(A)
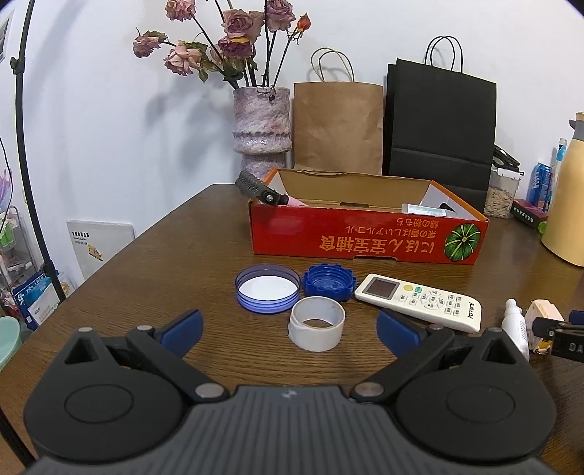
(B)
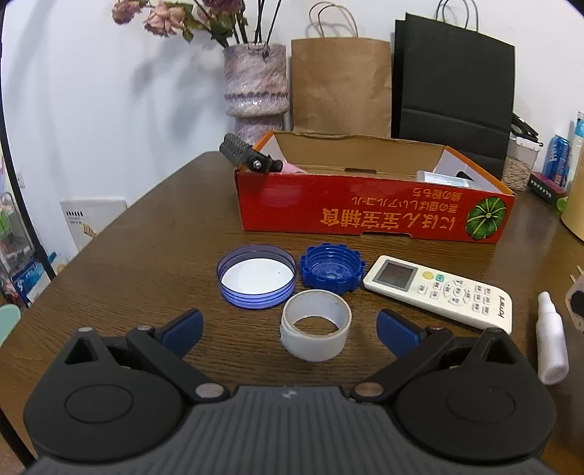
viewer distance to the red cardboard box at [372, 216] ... 27.1 centimetres
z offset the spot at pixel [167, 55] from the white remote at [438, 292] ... 32.1 centimetres
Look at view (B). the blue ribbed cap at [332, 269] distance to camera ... 22.6 centimetres
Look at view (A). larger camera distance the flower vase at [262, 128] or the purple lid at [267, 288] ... the flower vase
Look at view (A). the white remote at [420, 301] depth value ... 23.6 centimetres
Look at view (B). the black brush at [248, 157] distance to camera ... 22.7 centimetres
